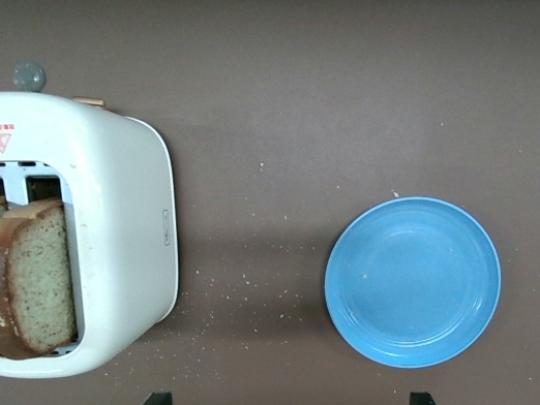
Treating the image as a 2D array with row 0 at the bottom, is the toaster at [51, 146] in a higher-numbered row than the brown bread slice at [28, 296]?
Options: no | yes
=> yes
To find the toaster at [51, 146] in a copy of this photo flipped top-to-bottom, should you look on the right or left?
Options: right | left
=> left
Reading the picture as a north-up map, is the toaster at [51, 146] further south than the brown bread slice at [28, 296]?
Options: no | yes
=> no
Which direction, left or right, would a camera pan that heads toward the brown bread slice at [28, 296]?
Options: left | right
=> left
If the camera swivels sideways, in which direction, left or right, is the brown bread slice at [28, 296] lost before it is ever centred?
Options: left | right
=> right
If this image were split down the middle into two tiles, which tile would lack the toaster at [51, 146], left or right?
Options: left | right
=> right
